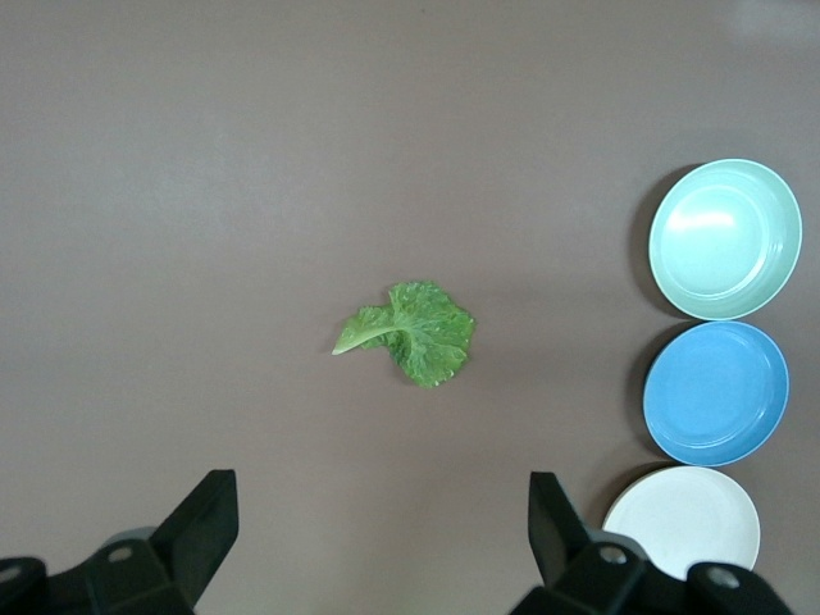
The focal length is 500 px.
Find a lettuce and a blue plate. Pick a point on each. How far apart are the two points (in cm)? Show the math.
Lettuce: pixel (410, 332), depth ≈ 60.3 cm
Blue plate: pixel (716, 391), depth ≈ 66.0 cm
Offset in the image plane ≈ 41.7 cm
Depth offset = 66.0 - 60.3 = 5.7 cm
Total distance = √(offset in the image plane² + depth offset²) = √(41.7² + 5.7²) = 42.1 cm
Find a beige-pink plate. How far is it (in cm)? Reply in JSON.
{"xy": [682, 520], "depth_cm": 68.7}
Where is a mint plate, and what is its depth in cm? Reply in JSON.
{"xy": [723, 240], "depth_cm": 62.6}
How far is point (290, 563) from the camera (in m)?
0.666
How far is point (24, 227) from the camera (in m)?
0.574
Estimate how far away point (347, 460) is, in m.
0.649
